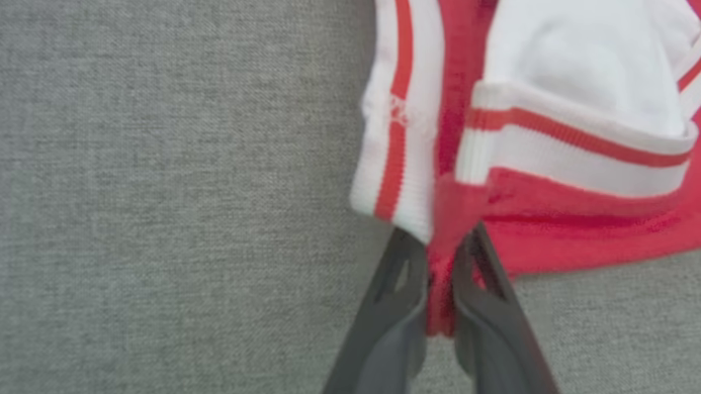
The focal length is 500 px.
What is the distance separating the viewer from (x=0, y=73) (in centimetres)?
14.0

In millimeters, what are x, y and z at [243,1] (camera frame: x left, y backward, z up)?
(32, -153, 59)

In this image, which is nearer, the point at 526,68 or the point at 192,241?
the point at 526,68

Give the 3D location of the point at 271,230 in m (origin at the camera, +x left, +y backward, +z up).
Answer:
(0.021, -0.138, -0.009)

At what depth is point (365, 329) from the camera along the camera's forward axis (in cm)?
7.5

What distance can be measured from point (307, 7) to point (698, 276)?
15.5 centimetres

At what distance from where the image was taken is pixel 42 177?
13.5 cm

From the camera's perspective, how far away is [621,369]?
0.141 m

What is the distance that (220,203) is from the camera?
138 millimetres

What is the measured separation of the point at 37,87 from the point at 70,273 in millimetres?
51

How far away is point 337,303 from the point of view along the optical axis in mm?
136

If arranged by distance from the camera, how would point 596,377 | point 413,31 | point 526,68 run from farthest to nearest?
point 596,377
point 413,31
point 526,68

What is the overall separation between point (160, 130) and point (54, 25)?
0.042 m

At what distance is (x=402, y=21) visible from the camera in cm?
11.9

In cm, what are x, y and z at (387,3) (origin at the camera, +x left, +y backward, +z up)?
(-0.9, -12.4, 4.9)

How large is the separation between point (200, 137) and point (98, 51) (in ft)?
0.122

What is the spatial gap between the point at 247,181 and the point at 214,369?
49 millimetres

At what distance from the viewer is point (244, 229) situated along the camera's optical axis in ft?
0.450

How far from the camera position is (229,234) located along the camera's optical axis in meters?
0.137

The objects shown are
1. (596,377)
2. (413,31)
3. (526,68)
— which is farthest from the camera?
(596,377)

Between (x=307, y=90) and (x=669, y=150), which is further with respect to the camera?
(x=307, y=90)

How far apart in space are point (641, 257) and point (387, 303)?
110 millimetres

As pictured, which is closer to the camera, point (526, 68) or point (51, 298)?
point (526, 68)
